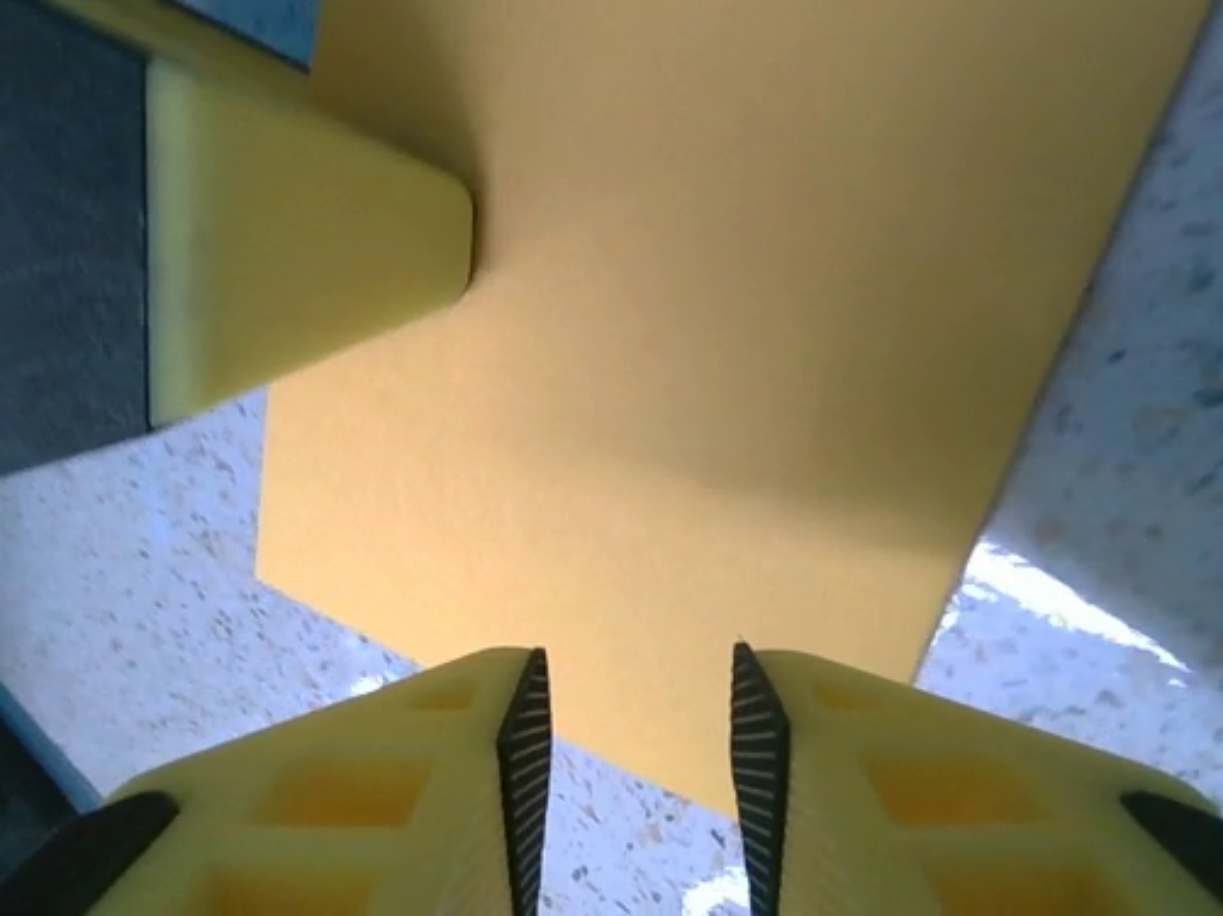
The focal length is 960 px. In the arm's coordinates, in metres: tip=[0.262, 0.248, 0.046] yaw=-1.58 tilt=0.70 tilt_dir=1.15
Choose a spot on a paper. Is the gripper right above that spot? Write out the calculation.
Paper: at (771, 186)
Spot straight below the gripper: (822, 561)
Error right in the image: about -0.007 m
Error up in the image: about 0.048 m
Image right, in the arm's axes = (cos(yaw), sin(yaw)) = (cos(-1.58), sin(-1.58)) = (-0.009, -1.000)
Image up, in the arm's axes = (-sin(yaw), cos(yaw)) = (1.000, -0.009)
Move = error right * image right + error up * image up = -0.007 * (-0.009, -1.000) + 0.048 * (1.000, -0.009) = (0.048, 0.007) m
Goal = tip + move = (0.262, 0.248) + (0.048, 0.007) = (0.310, 0.255) m
Length of the move = sqrt(0.048^2 + 0.007^2) = 0.049 m
Lined up (within 0.02 m)? 0.049 >= 0.02, so no
